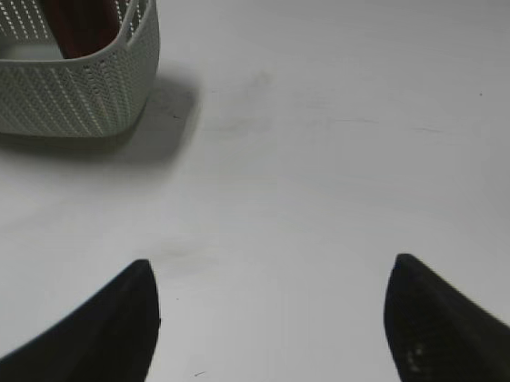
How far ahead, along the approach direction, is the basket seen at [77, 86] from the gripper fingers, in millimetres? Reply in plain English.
Along where the gripper points, the separation between its tips and the basket seen at [77, 86] is 232 millimetres.

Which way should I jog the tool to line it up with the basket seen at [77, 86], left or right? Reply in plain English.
Relative to the gripper, the basket seen at [77, 86] is on the left.

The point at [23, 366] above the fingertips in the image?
No.

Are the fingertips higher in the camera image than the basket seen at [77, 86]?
No.

